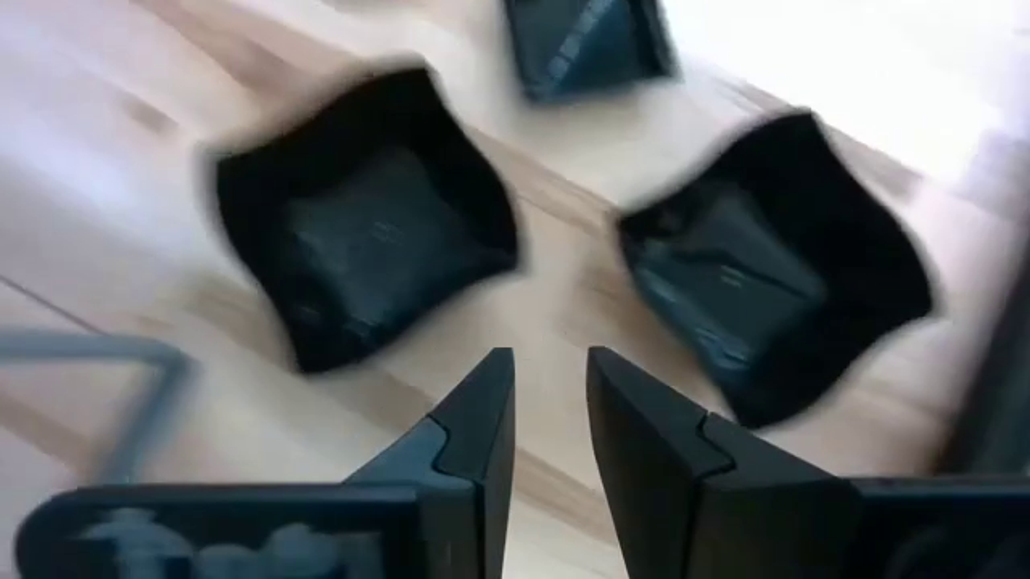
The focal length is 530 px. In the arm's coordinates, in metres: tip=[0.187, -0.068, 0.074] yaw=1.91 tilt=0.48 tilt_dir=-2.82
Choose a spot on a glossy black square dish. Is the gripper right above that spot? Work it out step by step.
Glossy black square dish: pixel (366, 214)
Where the gripper would land: (537, 363)
Gap right in the picture ≈ -0.067 m
Gap up in the picture ≈ 0.057 m
Picture right, in the arm's axes = (cos(yaw), sin(yaw)) = (cos(1.91), sin(1.91)) = (-0.333, 0.943)
Picture up, in the arm's axes = (-sin(yaw), cos(yaw)) = (-0.943, -0.333)
Move = gap right × picture right + gap up × picture up = -0.067 × (-0.333, 0.943) + 0.057 × (-0.943, -0.333) = (-0.031, -0.082) m
Target = tip + move = (0.187, -0.068) + (-0.031, -0.082) = (0.156, -0.150) m
Distance to move = √((-0.031)² + (-0.082)²) = 0.088 m
Lined up (within 0.02 m)? 0.088 ≥ 0.02, so no
